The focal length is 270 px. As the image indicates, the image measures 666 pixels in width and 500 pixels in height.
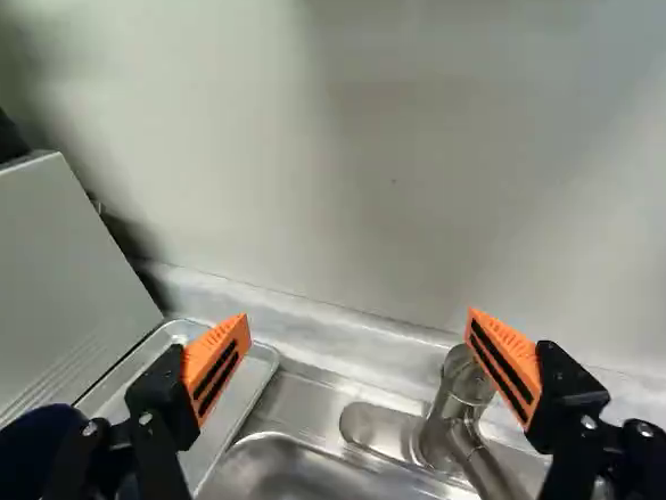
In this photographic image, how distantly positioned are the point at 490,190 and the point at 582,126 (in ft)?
0.25

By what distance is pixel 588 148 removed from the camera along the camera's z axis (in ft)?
0.63

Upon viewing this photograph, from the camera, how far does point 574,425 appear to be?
8.7 centimetres

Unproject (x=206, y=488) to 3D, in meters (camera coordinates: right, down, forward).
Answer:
(-0.150, 0.283, 0.323)

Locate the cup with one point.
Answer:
[27,450]

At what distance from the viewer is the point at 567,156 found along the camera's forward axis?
0.657 ft

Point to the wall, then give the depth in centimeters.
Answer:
(395, 182), 26.8 centimeters

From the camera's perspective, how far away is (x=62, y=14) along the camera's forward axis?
30.4 cm

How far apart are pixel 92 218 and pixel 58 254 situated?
58mm

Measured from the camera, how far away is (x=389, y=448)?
1.078ft

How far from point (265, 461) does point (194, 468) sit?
8.5cm

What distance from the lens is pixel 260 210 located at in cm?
35.8

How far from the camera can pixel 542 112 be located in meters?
0.19

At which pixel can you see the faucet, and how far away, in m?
(449, 418), 0.246 m

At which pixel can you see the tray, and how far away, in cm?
(232, 404), 39.1 cm

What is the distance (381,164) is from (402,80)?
71mm

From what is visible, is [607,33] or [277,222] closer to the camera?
[607,33]

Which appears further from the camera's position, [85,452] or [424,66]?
[424,66]

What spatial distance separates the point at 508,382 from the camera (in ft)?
0.39

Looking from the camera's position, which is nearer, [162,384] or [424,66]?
[162,384]

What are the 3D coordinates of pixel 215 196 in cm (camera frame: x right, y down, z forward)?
(-15.5, -7.1, 37.4)
